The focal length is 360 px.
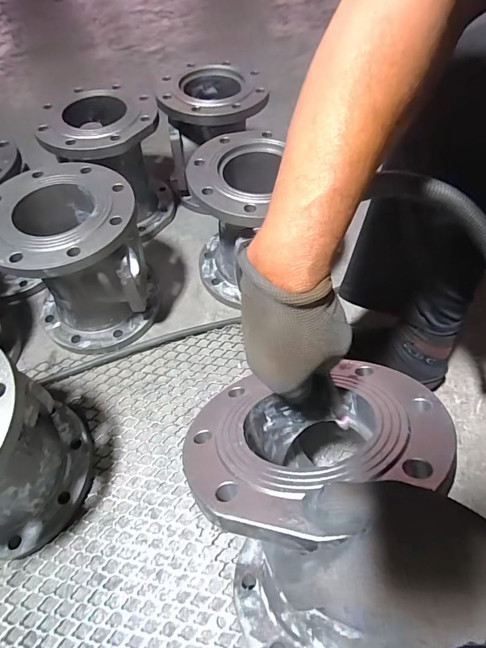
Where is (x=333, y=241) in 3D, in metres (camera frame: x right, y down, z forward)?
(0.059, -0.054, 0.242)

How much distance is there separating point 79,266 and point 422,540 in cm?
50.5

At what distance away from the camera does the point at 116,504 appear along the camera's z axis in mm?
557

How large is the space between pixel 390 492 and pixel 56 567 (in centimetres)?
51.4

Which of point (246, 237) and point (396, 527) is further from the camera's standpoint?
point (246, 237)

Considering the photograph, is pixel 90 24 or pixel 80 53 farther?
pixel 90 24

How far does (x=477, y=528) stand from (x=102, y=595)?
0.50 meters

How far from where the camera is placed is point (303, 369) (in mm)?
282

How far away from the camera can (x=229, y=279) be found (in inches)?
30.46

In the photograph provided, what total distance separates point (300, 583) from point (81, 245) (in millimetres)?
489

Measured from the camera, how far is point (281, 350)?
0.901ft

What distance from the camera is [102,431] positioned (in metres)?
0.62

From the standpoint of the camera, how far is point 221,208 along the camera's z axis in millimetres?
571

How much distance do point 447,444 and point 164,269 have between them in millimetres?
661

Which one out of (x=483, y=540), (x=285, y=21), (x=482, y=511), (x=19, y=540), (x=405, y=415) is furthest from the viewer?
(x=285, y=21)

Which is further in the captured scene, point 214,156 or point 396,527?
point 214,156

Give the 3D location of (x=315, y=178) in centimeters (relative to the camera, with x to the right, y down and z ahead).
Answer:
(4.5, -9.2, 23.3)

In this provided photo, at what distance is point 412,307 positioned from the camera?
0.55 m

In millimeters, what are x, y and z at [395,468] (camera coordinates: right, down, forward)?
(116, 111, 280)

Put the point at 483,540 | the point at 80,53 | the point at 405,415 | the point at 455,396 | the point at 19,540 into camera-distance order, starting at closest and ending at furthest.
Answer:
the point at 483,540 → the point at 405,415 → the point at 19,540 → the point at 455,396 → the point at 80,53

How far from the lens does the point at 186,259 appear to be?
857 mm

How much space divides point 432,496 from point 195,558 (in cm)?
41.0

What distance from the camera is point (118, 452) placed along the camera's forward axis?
601 millimetres
